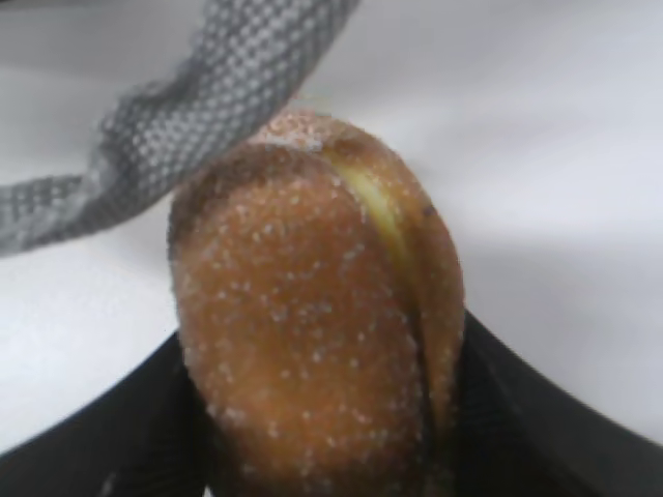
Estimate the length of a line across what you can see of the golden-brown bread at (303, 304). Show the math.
True span ≈ 5.2 cm
Edge pixels: (177, 304), (462, 304)
Span in the image = 462 − 177 = 285 px
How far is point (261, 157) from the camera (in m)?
0.09
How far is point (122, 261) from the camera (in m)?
0.16
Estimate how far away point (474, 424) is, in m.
0.09
